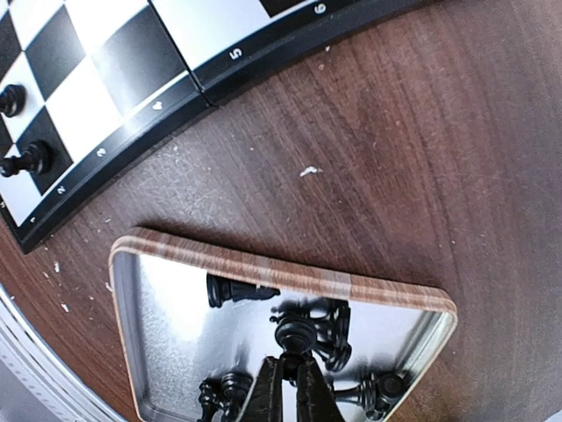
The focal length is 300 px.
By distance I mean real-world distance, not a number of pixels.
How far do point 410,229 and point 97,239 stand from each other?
0.504 ft

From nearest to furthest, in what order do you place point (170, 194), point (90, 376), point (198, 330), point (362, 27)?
point (362, 27) → point (170, 194) → point (198, 330) → point (90, 376)

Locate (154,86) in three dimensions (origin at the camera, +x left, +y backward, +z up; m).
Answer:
(0.046, -0.093, 0.043)

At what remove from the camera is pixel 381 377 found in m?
0.148

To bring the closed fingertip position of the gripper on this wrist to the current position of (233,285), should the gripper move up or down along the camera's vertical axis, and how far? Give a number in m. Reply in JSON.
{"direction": "up", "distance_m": 0.023}

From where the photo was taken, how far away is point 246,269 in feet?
0.382

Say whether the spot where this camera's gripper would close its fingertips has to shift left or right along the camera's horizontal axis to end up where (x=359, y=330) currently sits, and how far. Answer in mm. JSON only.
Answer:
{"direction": "right", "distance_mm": 37}

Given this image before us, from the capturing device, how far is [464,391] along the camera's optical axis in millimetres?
164

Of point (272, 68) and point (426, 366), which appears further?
point (426, 366)

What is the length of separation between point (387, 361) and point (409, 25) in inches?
6.71

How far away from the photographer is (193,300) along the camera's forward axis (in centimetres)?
14.0

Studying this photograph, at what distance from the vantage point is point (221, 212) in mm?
125

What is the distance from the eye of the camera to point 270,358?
0.287ft

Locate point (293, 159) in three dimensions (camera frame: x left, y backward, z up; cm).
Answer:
(-0.3, -11.6, 1.9)

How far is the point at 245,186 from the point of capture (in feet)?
0.396

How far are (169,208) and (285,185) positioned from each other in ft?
0.172

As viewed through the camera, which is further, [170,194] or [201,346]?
[201,346]

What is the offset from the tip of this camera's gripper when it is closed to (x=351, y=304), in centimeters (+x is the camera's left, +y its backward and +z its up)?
(-3.0, -4.5, 0.8)

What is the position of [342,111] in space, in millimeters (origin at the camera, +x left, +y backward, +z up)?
(-22, -109, 37)

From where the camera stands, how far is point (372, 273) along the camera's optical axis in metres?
0.131

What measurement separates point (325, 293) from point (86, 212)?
0.122 m

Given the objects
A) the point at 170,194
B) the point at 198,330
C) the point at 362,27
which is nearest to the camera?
the point at 362,27

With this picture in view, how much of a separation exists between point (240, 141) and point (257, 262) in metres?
0.049

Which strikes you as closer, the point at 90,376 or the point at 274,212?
the point at 274,212

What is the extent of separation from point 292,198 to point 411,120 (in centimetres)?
5.8

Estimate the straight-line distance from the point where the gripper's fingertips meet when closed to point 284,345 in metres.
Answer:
0.020

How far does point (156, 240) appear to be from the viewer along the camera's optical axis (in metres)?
0.118
